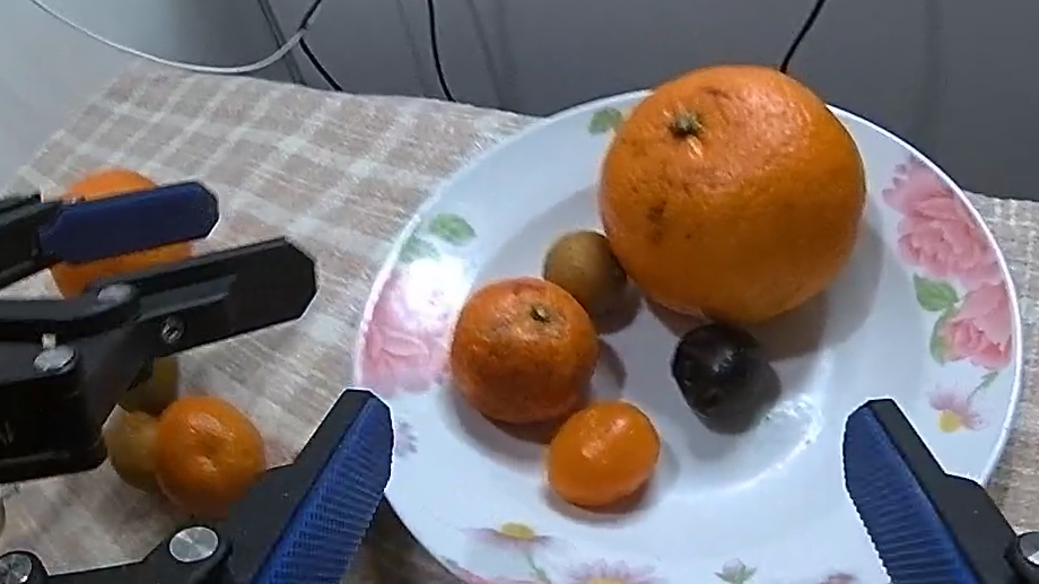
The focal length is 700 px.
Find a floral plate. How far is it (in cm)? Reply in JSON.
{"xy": [742, 545], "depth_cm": 14.3}
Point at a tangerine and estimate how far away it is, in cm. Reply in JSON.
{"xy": [730, 173], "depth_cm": 16.4}
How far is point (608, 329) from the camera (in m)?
0.205
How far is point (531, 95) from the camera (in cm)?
49.9
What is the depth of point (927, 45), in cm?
34.2
